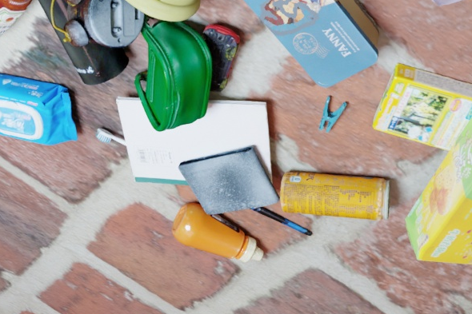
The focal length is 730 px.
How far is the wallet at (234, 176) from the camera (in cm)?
103.1
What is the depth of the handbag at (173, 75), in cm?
92.4
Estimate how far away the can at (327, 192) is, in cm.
101.1
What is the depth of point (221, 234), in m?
1.11
